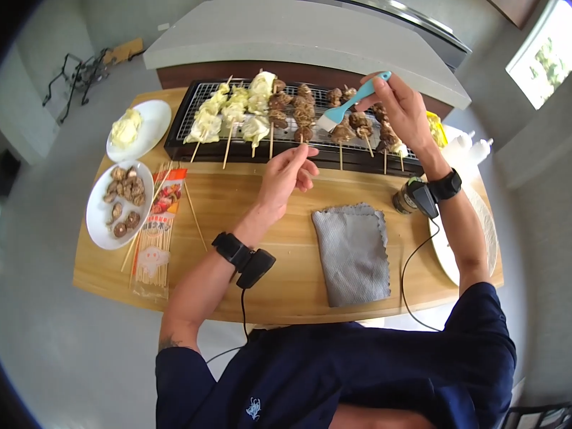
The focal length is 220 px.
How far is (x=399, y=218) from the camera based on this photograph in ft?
1.46

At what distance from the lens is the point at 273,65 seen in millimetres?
553

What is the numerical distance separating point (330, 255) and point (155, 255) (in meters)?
0.33

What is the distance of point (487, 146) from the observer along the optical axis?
14.90 inches

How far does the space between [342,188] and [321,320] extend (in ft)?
0.90

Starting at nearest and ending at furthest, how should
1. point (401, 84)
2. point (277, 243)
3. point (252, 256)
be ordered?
1. point (401, 84)
2. point (252, 256)
3. point (277, 243)

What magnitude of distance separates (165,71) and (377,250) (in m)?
0.83

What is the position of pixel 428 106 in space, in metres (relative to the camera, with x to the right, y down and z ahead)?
(0.539, -0.420, 0.635)

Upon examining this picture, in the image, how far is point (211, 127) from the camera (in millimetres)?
406

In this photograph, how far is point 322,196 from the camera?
17.62 inches

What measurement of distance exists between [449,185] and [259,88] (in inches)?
16.00

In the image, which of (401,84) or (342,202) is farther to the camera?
(342,202)

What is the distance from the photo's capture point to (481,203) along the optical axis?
1.548 feet

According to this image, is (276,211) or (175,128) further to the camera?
(175,128)

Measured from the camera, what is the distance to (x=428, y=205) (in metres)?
0.30

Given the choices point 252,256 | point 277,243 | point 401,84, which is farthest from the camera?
point 277,243

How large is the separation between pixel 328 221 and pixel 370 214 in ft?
0.32

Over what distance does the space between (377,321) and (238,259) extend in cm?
49.6

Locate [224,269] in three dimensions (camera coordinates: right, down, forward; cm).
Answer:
(-9.5, 8.4, 31.9)

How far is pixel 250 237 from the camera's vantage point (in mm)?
340

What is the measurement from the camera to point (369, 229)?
1.402ft

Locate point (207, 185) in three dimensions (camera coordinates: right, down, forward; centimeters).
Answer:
(-16.5, -6.0, 43.6)
